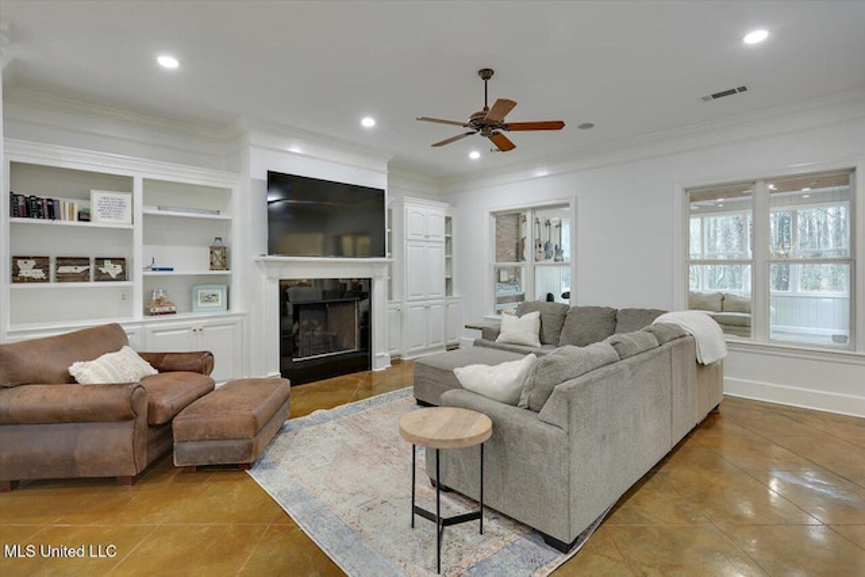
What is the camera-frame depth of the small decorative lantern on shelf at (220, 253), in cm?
479.3
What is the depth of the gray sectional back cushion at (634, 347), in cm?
267.2
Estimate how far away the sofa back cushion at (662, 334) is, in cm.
311.3
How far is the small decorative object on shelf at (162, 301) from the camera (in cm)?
440.2
